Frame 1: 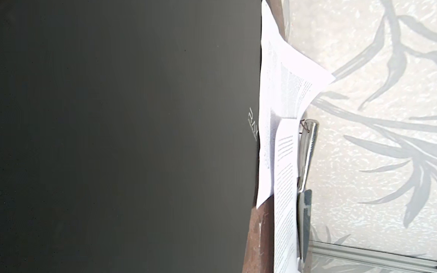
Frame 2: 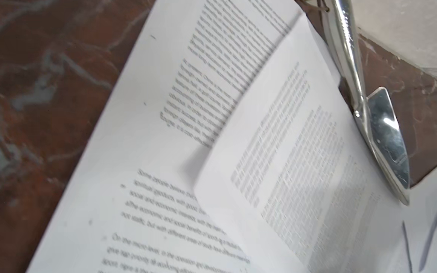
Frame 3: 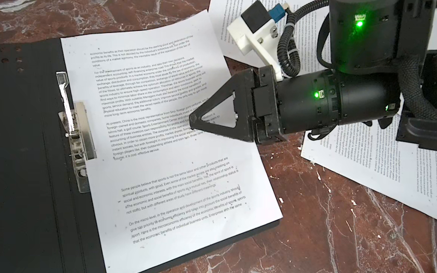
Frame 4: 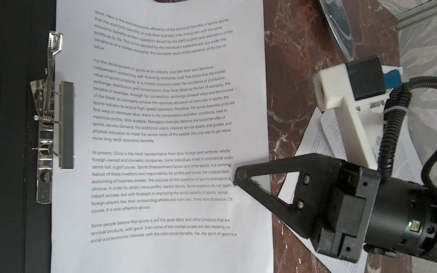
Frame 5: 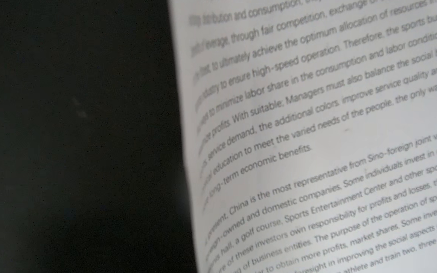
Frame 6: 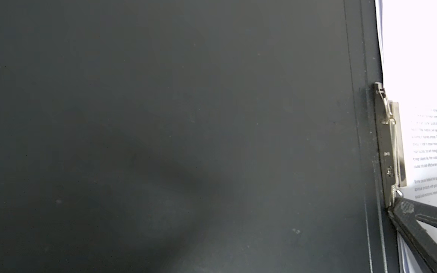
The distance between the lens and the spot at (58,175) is 9.3 centimeters.
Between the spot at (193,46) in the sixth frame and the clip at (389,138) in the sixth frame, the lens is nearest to the spot at (193,46) in the sixth frame.
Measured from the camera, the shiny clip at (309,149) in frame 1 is 52.0 centimeters away.
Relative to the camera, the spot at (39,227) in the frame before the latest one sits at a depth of 7.8 centimeters.
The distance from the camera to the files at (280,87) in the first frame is 38.7 centimeters.
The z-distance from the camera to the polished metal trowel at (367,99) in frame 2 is 31.2 centimeters.
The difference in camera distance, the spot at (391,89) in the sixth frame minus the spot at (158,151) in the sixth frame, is 11.5 centimeters.
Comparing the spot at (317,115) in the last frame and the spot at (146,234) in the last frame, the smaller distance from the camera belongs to the spot at (146,234) in the last frame.
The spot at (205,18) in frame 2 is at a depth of 20.5 centimeters.
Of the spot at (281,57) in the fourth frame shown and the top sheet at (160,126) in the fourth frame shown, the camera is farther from the spot at (281,57) in the fourth frame shown.
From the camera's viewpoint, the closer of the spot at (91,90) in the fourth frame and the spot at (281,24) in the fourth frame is the spot at (91,90) in the fourth frame.
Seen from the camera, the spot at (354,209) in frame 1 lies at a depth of 71.9 centimeters.
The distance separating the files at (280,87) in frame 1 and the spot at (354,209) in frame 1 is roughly 51.1 centimeters.
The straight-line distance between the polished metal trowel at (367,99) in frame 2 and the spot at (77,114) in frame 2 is 30.8 centimeters.
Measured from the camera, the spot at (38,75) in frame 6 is 9.5 centimeters away.
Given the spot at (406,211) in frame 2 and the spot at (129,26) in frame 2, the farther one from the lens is the spot at (406,211) in frame 2.
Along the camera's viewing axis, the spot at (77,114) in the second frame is 14.4 centimeters out.
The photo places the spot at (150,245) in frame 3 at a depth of 27.6 centimeters.
